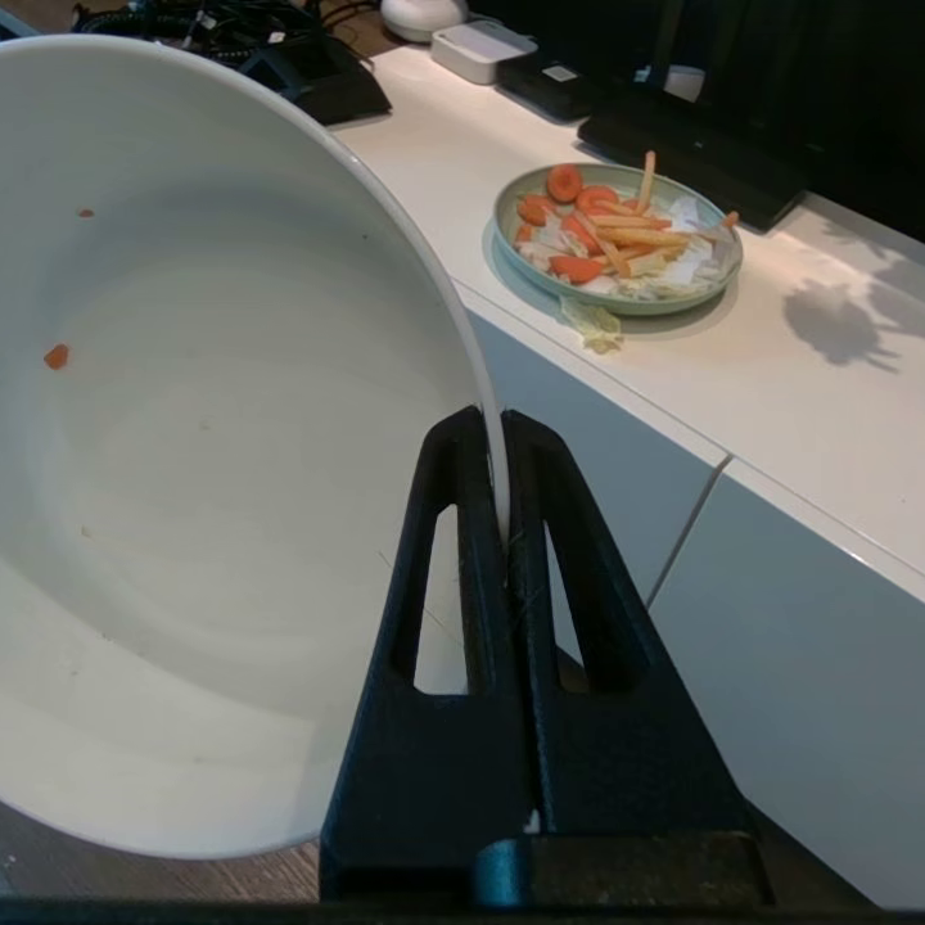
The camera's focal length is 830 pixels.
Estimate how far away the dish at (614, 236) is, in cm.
65.1
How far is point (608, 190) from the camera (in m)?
0.70
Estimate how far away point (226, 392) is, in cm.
17.1
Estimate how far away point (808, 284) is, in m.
0.66
